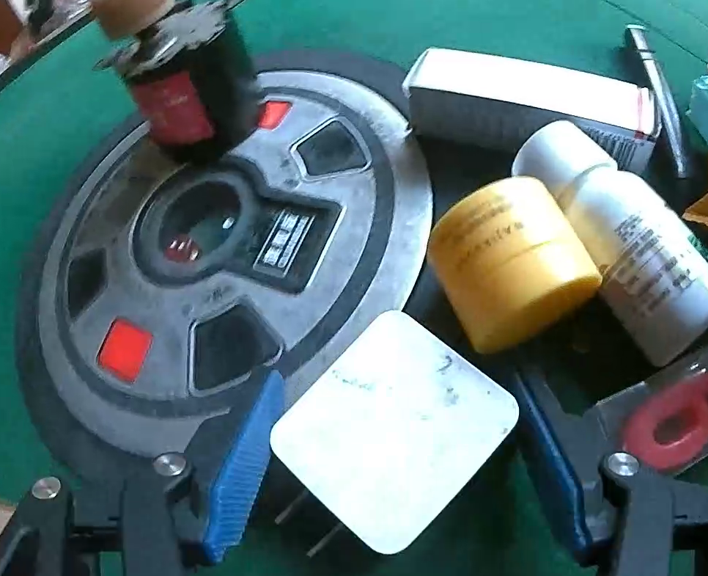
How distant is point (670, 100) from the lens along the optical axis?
0.139 m

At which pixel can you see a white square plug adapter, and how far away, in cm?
[395, 442], 9.8 cm

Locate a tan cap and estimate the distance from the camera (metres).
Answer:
[133,1], 0.132 metres

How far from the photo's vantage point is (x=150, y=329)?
0.161m

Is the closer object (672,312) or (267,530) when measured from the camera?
(672,312)

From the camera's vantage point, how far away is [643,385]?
10.4cm

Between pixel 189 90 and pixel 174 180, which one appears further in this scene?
pixel 174 180

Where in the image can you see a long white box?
(531, 108)

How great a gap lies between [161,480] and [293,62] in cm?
21.7

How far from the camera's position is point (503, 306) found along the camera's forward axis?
4.07 inches

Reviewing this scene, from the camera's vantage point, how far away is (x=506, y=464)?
0.378ft

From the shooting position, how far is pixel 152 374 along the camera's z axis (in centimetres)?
15.2

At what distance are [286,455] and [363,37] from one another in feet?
0.712

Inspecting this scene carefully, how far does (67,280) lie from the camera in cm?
18.6

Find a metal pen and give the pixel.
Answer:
[662,100]

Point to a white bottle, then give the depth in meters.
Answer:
(633, 240), 0.101 meters

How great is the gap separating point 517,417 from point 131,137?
0.238 metres

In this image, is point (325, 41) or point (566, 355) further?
point (325, 41)

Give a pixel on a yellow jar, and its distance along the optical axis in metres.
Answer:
[512, 262], 0.103 metres

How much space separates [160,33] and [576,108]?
0.167m

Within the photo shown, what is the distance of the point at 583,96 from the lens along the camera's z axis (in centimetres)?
13.3

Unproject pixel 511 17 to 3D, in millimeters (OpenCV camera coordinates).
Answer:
(86, -152, 210)

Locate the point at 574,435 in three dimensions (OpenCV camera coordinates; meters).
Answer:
(0.044, 0.031, 0.081)
